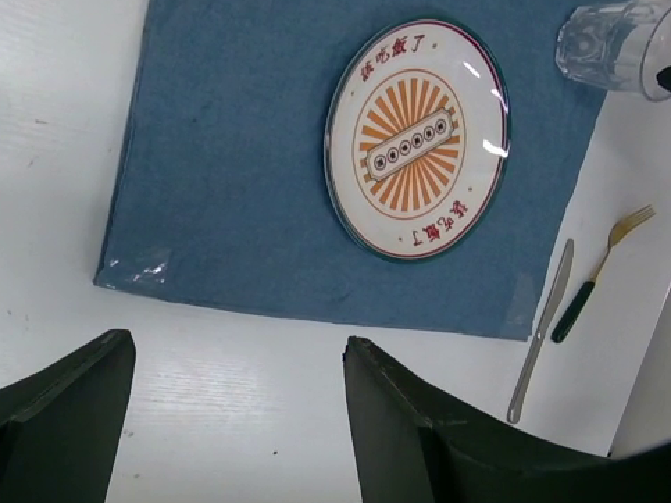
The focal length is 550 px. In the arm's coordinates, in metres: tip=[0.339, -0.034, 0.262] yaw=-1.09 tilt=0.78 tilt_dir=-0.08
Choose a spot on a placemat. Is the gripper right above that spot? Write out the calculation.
Placemat: at (224, 223)
Going straight down, the gripper lands at: (76, 228)
Offset right in the image ≈ 0.103 m
Offset up in the image ≈ -0.001 m
Image right, in the arm's axes = (cos(yaw), sin(yaw)) = (cos(-1.09), sin(-1.09)) = (0.462, -0.887)
Image up, in the arm's axes = (-sin(yaw), cos(yaw)) = (0.887, 0.462)
Move = offset right × image right + offset up × image up = 0.103 × (0.462, -0.887) + (-0.001) × (0.887, 0.462) = (0.047, -0.092) m
New position = tip + move = (0.339, -0.034) + (0.047, -0.092) = (0.386, -0.126) m
Length of the move = √(0.047² + (-0.092)²) = 0.103 m
Lined up (within 0.02 m)? 0.103 ≥ 0.02, so no
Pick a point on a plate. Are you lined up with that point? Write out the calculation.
Plate: at (418, 118)
Going straight down, the gripper lands at: (76, 228)
Offset right in the image ≈ 0.283 m
Offset up in the image ≈ 0.078 m
Image right, in the arm's axes = (cos(yaw), sin(yaw)) = (cos(-1.09), sin(-1.09)) = (0.462, -0.887)
Image up, in the arm's axes = (-sin(yaw), cos(yaw)) = (0.887, 0.462)
Move = offset right × image right + offset up × image up = 0.283 × (0.462, -0.887) + 0.078 × (0.887, 0.462) = (0.200, -0.215) m
New position = tip + move = (0.339, -0.034) + (0.200, -0.215) = (0.539, -0.249) m
Length of the move = √(0.200² + (-0.215)²) = 0.294 m
Lined up (within 0.02 m)? 0.294 ≥ 0.02, so no
